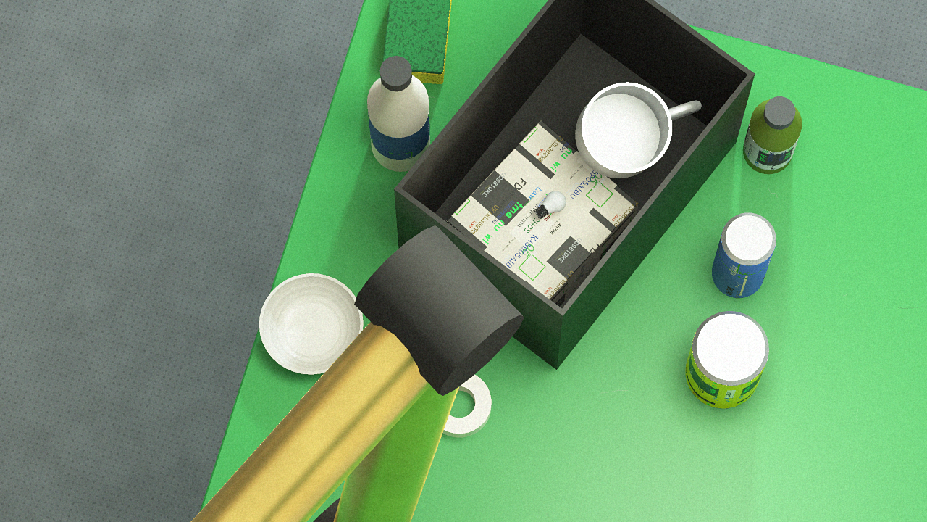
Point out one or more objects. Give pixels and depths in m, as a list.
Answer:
- can (726,359): 3.066 m
- mug (626,129): 3.138 m

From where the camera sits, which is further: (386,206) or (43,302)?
(43,302)

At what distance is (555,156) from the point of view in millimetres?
3145

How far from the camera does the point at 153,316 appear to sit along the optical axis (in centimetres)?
396.8

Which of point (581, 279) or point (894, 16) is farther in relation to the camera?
point (894, 16)

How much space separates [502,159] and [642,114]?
0.169 meters

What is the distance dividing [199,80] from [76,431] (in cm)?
47.6

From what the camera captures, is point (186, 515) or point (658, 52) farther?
point (186, 515)

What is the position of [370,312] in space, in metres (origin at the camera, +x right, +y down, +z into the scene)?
(-0.068, 0.038, 2.333)

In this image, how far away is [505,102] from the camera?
3.161 m

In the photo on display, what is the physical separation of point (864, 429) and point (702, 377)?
0.193 metres

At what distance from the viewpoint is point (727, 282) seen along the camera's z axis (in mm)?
3148

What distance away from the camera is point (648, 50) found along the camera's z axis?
3.164 m

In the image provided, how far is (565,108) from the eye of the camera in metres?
3.244

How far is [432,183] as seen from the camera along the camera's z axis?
3.109m

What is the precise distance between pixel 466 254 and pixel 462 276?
2.301ft

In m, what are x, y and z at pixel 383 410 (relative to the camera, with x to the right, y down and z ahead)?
(-0.059, 0.110, 2.342)

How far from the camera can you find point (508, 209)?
10.274 ft
